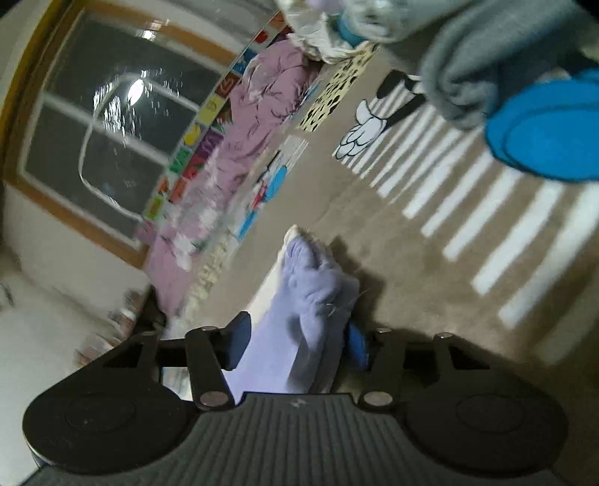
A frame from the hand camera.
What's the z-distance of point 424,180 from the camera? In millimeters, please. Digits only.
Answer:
145
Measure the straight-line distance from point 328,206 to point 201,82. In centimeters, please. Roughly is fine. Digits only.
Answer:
151
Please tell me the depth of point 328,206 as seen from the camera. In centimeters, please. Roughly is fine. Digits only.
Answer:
25
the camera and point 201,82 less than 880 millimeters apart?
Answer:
no
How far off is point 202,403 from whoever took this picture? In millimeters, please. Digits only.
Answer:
54
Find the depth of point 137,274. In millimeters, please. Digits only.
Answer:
1749
